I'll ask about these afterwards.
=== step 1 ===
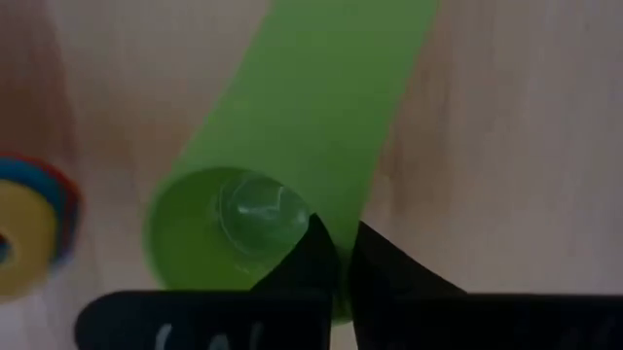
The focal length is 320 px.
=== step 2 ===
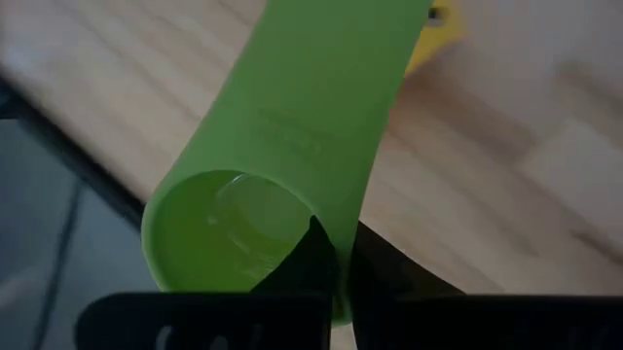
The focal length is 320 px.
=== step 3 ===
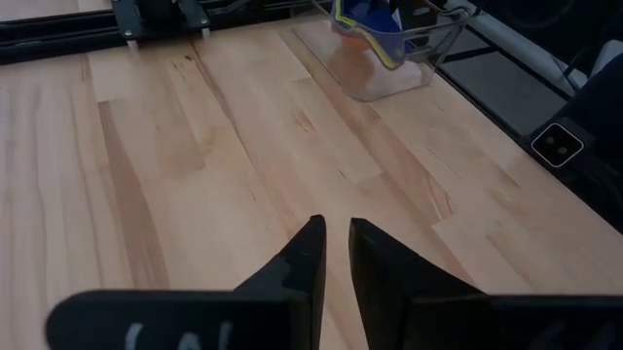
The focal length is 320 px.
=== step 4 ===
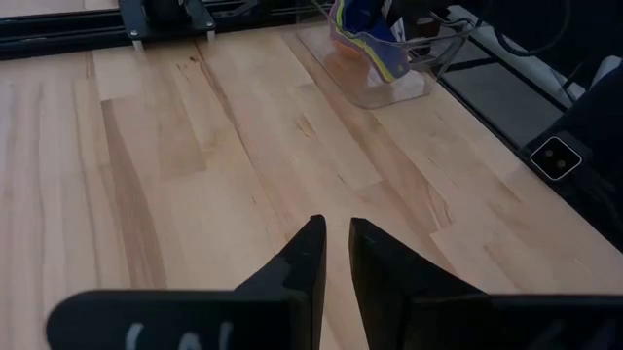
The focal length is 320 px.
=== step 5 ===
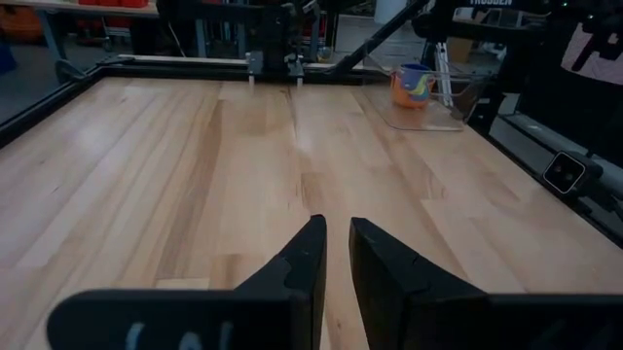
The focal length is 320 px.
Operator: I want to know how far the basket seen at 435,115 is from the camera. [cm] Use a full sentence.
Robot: The basket seen at 435,115 lies at roughly 59.1cm from the camera.
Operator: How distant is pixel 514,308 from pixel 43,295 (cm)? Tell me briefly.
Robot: Taking depth into account, pixel 43,295 and pixel 514,308 are 32.0cm apart.
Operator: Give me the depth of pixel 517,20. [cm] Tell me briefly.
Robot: The camera sees pixel 517,20 at a depth of 76.5cm.
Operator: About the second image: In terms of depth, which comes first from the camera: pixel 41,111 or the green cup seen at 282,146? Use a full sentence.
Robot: In the comparison between pixel 41,111 and the green cup seen at 282,146, the closer to the camera is the green cup seen at 282,146.
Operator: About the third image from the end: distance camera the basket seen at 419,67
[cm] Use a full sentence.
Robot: From the lens, the basket seen at 419,67 is about 50.2cm away.
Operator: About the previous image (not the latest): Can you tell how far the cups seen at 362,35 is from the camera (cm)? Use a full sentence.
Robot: From where the picture was taken, the cups seen at 362,35 are about 43.8cm away.
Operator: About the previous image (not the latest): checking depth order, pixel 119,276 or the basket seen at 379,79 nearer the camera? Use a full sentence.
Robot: In the comparison between pixel 119,276 and the basket seen at 379,79, the closer to the camera is pixel 119,276.
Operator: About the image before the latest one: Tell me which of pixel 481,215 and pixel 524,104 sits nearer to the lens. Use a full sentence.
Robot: Comparing pixel 481,215 with pixel 524,104, the nearer to the camera is pixel 481,215.
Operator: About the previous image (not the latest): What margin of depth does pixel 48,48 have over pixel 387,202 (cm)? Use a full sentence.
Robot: Behind pixel 387,202, at a greater camera distance, sits pixel 48,48, by 7.6cm.
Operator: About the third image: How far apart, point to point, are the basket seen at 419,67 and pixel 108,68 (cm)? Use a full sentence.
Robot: distance from the basket seen at 419,67 to pixel 108,68 is roughly 45.6cm
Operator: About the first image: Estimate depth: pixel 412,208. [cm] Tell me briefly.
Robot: From the lens, pixel 412,208 is about 11.6cm away.
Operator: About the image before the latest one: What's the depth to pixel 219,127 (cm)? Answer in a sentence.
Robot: The distance between the camera and pixel 219,127 comes out to 38.5cm.
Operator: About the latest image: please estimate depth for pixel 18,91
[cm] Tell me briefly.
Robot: The range from the camera to pixel 18,91 is 251.5cm.
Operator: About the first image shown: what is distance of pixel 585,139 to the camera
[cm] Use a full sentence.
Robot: As far as I can tell, pixel 585,139 is 11.2cm from the camera.
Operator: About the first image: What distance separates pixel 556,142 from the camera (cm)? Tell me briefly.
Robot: The camera sees pixel 556,142 at a depth of 11.2cm.
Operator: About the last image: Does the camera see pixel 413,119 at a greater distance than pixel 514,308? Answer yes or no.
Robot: yes
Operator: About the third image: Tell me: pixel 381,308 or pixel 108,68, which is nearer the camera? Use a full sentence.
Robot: Of pixel 381,308 and pixel 108,68, nearest the camera position is pixel 381,308.
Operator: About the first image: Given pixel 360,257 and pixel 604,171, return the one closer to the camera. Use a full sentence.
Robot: Of pixel 360,257 and pixel 604,171, nearest the camera position is pixel 360,257.
